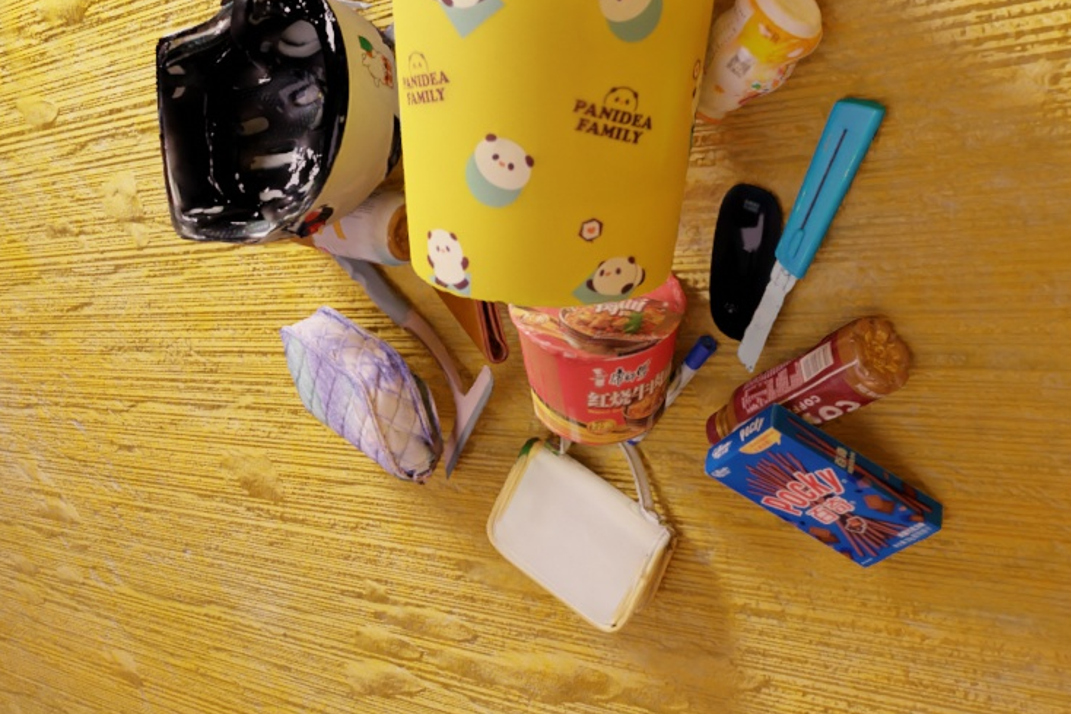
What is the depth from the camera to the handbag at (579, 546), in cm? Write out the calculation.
Opposite edges: (513, 464), (660, 574)
Actual size parallel to the image plane ≈ 16.6 cm
Size in pixels = √((660 − 513)² + (574 − 464)²) = 184 px
Focal length ≈ 1340 px
Depth = focal length × actual size / size in pixels = 1340 × 16.6 / 184 = 120.9 cm
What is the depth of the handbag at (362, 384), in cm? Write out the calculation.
Opposite edges: (280, 329), (443, 451)
Actual size parallel to the image plane ≈ 19.9 cm
Size in pixels = √((443 − 280)² + (451 − 329)²) = 204 px
Depth = focal length × actual size / size in pixels = 1340 × 19.9 / 204 = 130.7 cm
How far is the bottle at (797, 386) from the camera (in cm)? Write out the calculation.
Opposite edges: (708, 441), (906, 342)
Actual size parallel to the image plane ≈ 16.5 cm
Size in pixels = √((906 − 708)² + (441 − 342)²) = 221 px
Depth = focal length × actual size / size in pixels = 1340 × 16.5 / 221 = 100.0 cm
